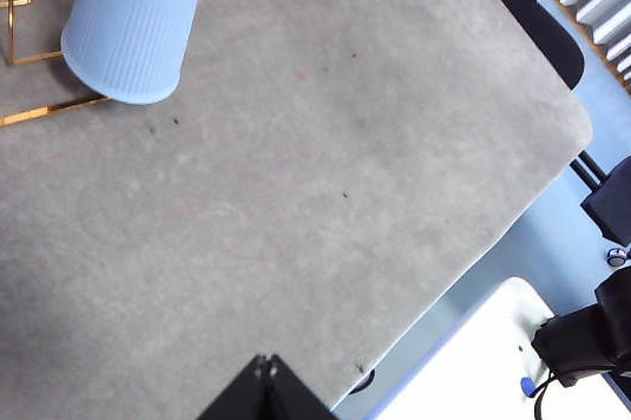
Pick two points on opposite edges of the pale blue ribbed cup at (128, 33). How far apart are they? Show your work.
True span: about 7.5 cm
Opposite edges: (68, 20), (186, 47)
Apparent span = sqrt((186 - 68)^2 + (47 - 20)^2) = 121 px
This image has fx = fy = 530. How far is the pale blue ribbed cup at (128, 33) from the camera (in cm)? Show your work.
Depth = focal length * true span / apparent span = 530 * 7.5 / 121 = 32.9 cm
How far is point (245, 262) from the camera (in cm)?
41.4
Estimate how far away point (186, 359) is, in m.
0.36
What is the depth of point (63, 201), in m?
0.37
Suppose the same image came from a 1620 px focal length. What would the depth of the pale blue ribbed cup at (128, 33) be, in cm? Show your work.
Depth = focal length * true span / apparent span = 1620 * 7.5 / 121 = 100.4 cm
